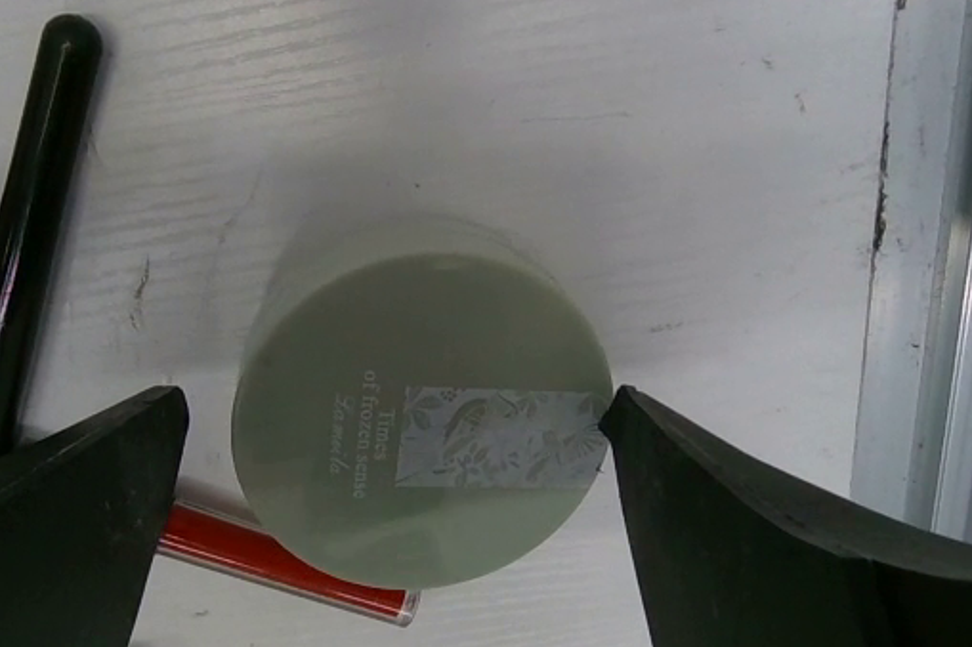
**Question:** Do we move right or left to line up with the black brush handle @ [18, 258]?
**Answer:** Hmm, left.

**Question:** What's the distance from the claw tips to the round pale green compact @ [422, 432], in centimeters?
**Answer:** Around 0.7 cm to the round pale green compact @ [422, 432].

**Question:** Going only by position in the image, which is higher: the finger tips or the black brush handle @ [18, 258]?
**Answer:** In the image, the black brush handle @ [18, 258] appears higher than the finger tips.

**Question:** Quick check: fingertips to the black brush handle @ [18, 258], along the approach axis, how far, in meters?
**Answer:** Approx. 0.024 m.

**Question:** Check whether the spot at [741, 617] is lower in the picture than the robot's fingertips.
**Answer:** Yes.

